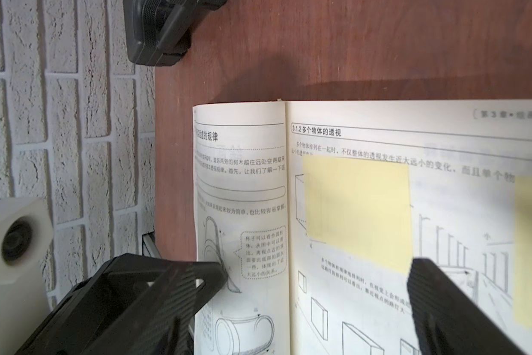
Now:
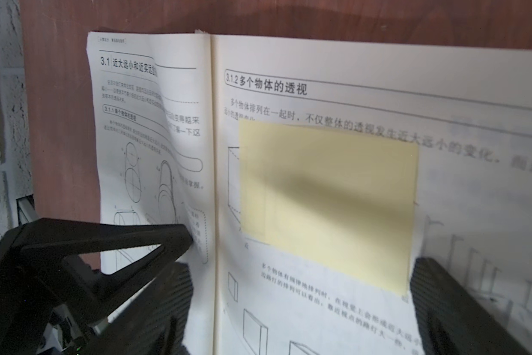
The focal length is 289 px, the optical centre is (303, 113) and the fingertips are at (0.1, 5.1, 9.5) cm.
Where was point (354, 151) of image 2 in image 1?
[371, 172]
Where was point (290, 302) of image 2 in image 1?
[341, 288]
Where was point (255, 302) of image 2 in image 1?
[318, 291]
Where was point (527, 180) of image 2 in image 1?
[471, 181]
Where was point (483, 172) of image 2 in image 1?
[447, 178]
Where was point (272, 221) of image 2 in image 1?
[326, 225]
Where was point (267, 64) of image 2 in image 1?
[317, 117]
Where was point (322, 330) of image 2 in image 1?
[363, 311]
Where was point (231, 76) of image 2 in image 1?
[296, 127]
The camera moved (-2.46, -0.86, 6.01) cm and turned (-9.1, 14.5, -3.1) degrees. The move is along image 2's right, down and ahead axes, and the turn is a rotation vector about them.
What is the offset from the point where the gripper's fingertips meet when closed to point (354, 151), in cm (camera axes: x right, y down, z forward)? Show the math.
Match in image 1: (371, 172)
Lens distortion: small
Without the rotation = (371, 172) rotated by (9.1, -14.5, 3.1) degrees = (294, 126)
Parallax in x = 294 - 354 = -60 px
Pixels from centre = 294 - 303 = -9 px
Depth = (focal length × move right - pixels from centre × move ahead) / parallax = (289 × (-2.46) - (-9) × 6.01) / (-60) = (-710.94 - (-54.09)) / (-60) = -656.85 / (-60) = 10.9 cm
Right of the camera = (x - centre x) × depth / focal length = (354 - 303) × 10.9 / 289 = 1.9 cm
Down from the camera = (y - centre y) × depth / focal length = (151 - 113) × 10.9 / 289 = 1.4 cm
From the fingertips = (right, down, depth) - fingertips = (1.9, 1.4, 10.9) - (0.1, 5.1, 9.5) = (1.8, -3.7, 1.4) cm
Would the fingertips close on that exact spot? no
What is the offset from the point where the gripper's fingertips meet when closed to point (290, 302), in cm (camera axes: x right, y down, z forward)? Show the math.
Match in image 1: (341, 288)
Lens distortion: small
Without the rotation = (341, 288) rotated by (9.1, -14.5, 3.1) degrees = (260, 230)
Parallax in y = 230 - 302 = -72 px
Pixels from centre = 230 - 113 = 117 px
Depth = (focal length × move down - pixels from centre × move ahead) / parallax = (289 × (-0.86) - 117 × 6.01) / (-72) = (-248.54 - 703.17) / (-72) = -951.71 / (-72) = 13.2 cm
Right of the camera ≈ -0.6 cm
Down from the camera ≈ 8.0 cm
From the fingertips = (right, down, depth) - fingertips = (-0.6, 8.0, 13.2) - (0.1, 5.1, 9.5) = (-0.7, 2.9, 3.7) cm
Would the fingertips close on that exact spot? no
